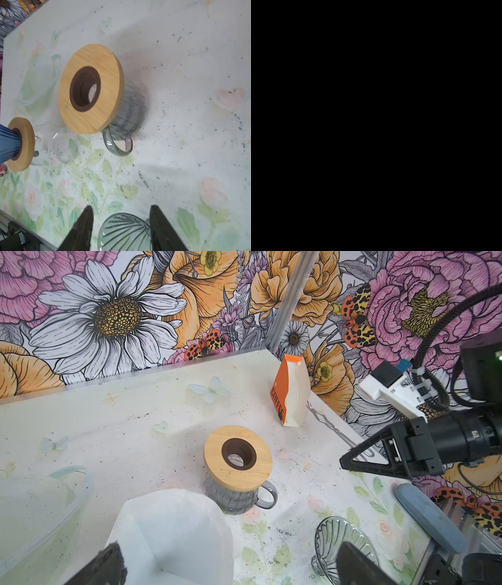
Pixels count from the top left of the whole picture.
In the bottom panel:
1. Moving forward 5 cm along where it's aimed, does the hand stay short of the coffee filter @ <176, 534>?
Yes.
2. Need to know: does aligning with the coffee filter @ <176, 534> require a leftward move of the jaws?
Yes.
